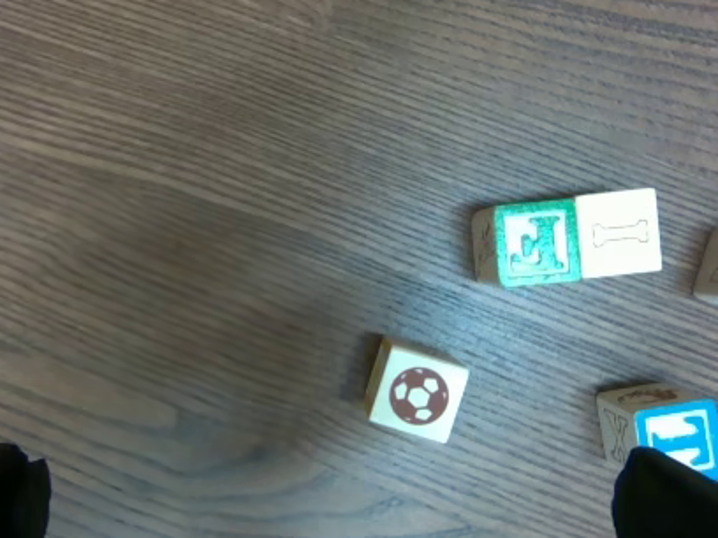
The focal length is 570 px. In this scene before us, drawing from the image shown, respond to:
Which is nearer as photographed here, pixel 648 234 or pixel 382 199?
pixel 648 234

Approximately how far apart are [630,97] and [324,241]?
142mm

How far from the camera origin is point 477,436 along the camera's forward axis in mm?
246

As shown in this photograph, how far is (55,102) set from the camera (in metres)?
0.232

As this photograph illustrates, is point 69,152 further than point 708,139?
No

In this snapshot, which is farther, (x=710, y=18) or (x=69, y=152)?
(x=710, y=18)

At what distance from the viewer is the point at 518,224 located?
21.5 centimetres

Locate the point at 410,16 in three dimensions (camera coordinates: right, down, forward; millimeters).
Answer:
(21, -106, 243)

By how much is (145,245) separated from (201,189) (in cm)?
3.4

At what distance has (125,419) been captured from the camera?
0.234 meters

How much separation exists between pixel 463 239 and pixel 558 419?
8.6cm

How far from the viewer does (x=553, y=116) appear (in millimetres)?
248

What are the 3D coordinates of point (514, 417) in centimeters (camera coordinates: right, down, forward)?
(6.5, 6.3, 24.7)

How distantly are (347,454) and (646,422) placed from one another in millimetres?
115

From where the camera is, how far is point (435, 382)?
213 millimetres

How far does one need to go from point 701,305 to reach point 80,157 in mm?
270

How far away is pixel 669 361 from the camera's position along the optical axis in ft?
0.826

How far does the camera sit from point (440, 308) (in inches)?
9.62

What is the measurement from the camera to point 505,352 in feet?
0.809

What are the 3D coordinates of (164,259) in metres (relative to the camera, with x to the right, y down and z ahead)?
(-0.082, -0.004, 0.235)

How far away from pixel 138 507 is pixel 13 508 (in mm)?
164
